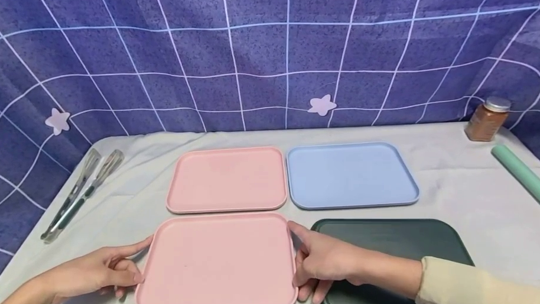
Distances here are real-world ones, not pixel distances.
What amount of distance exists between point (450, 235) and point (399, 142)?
238 millimetres

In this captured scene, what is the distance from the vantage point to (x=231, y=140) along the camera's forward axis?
0.680 metres

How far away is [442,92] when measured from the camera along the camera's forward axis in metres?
0.605

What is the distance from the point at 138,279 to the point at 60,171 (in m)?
0.367

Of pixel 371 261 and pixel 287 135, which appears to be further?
pixel 287 135

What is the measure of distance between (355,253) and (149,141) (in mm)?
552

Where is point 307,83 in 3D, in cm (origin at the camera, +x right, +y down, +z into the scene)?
(7.8, -15.8, 57.6)

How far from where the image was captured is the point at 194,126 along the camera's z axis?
27.49 inches

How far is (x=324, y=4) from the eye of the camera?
43.3cm

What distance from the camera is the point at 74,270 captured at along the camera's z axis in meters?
0.385

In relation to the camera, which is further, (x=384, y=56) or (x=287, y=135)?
(x=287, y=135)

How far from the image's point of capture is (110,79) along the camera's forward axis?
0.576 metres

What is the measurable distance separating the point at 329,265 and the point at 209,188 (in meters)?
0.296

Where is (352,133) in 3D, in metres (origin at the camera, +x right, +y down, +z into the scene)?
(0.198, -0.051, 0.686)

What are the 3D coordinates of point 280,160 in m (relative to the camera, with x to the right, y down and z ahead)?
(0.022, 0.020, 0.616)

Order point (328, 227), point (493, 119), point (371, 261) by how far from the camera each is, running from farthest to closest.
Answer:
point (493, 119)
point (328, 227)
point (371, 261)

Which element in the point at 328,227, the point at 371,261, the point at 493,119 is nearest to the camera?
the point at 371,261

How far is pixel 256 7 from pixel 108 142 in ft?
1.764

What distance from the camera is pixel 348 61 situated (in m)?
0.532

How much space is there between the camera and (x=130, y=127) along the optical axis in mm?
705

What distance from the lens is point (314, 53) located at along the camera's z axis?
0.520 meters

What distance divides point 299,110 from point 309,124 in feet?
0.211
